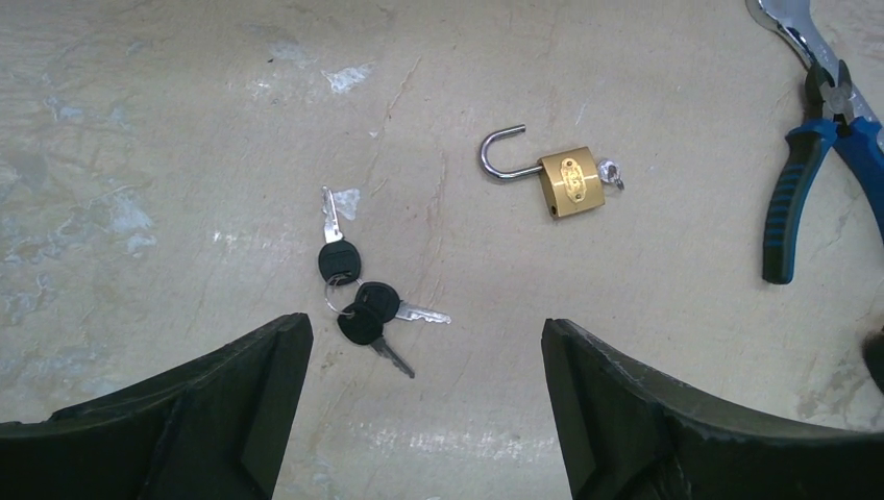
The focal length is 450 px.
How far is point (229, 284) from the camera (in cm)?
23.6
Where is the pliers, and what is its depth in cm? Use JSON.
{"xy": [836, 129], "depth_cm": 29.8}
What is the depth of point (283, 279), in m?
0.241
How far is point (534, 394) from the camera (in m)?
0.264
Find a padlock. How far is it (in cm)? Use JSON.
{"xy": [572, 179], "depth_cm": 25.9}
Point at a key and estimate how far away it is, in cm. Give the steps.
Location: (360, 325)
Edges: (344, 308), (413, 378)
Size in pixels = √((413 − 344)² + (378 − 308)²) = 98 px
Actual size ≈ 5.5 cm
Depth = focal length × actual size / size in pixels = 450 × 5.5 / 98 = 25.3 cm
